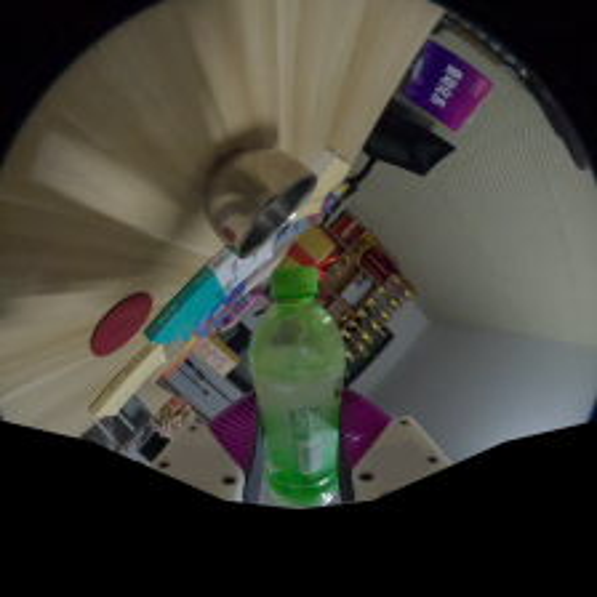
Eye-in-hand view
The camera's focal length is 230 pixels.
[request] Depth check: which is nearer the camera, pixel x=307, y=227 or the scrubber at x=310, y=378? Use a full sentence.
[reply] I can't see the scrubber here.
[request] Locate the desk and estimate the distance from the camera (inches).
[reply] x=121, y=227, 4 in
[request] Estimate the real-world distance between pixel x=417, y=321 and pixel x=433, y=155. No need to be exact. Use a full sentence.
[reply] Pixel x=417, y=321 and pixel x=433, y=155 sit about 119 in from each other.
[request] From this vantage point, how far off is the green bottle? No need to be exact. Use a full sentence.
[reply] The green bottle appears at a camera distance of 4 in.
